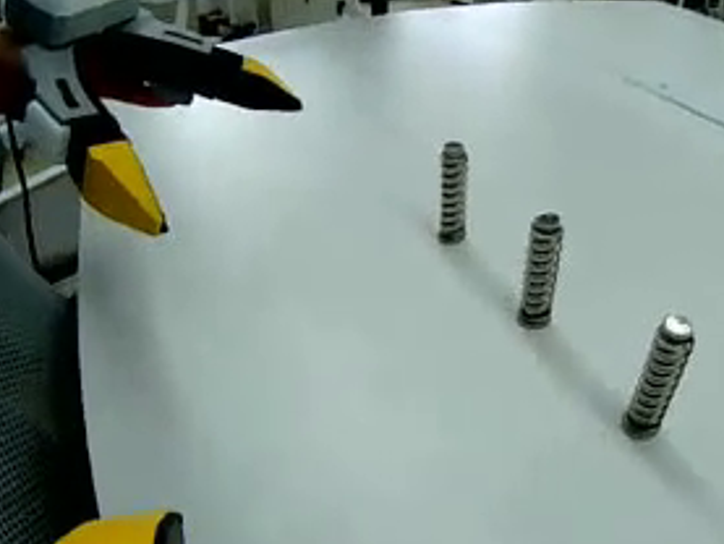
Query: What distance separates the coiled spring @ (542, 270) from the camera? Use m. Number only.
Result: 0.240
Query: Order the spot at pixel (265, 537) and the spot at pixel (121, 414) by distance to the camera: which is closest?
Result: spot at pixel (265, 537)
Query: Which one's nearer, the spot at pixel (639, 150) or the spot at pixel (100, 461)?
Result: spot at pixel (100, 461)
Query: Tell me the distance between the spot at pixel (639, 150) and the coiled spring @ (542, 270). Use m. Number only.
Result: 0.242
